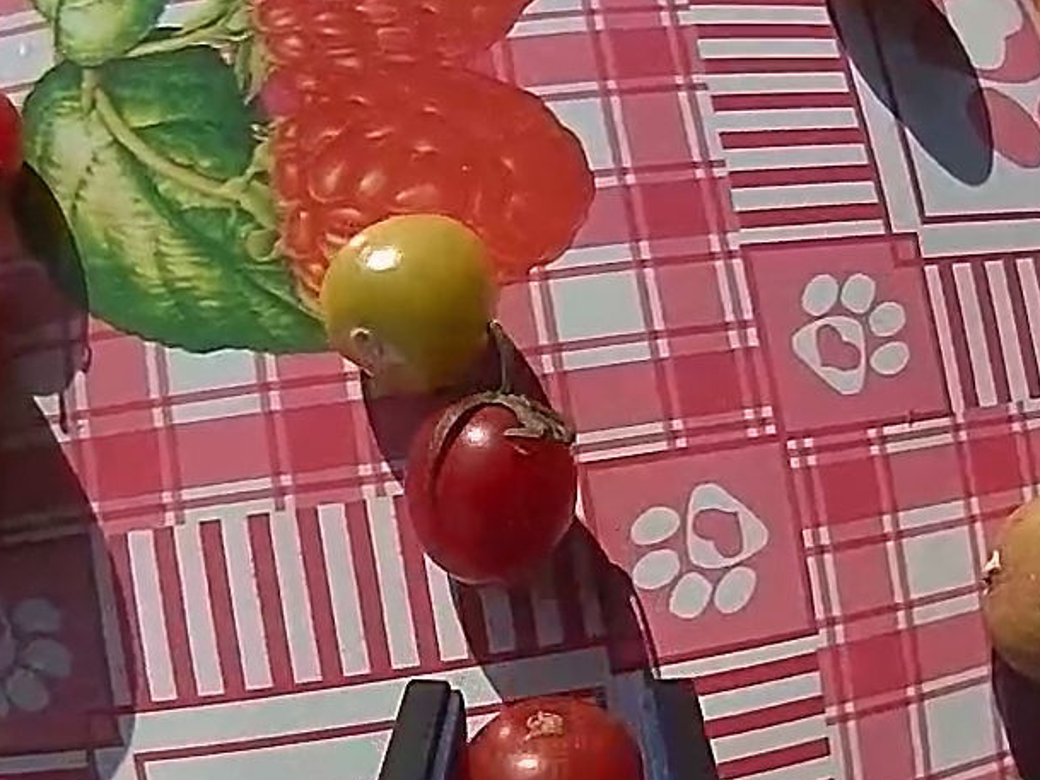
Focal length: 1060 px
Would you say the yellow-green tomato seen at [407, 297] is narrower than 0.4 inches?
1: Yes 2: No
Answer: 2
where is the yellow-green tomato seen at [407, 297] relative to the stemmed red tomato seen at [494, 483] in camera left/right, up/down, forward/back terms?
1: left by 0.4 inches, up by 0.9 inches, forward by 0.1 inches 2: left by 0.4 inches, down by 0.9 inches, forward by 0.1 inches
Answer: 1
Does the stemmed red tomato seen at [494, 483] measure wider than 2 inches?
1: Yes 2: No
Answer: 2
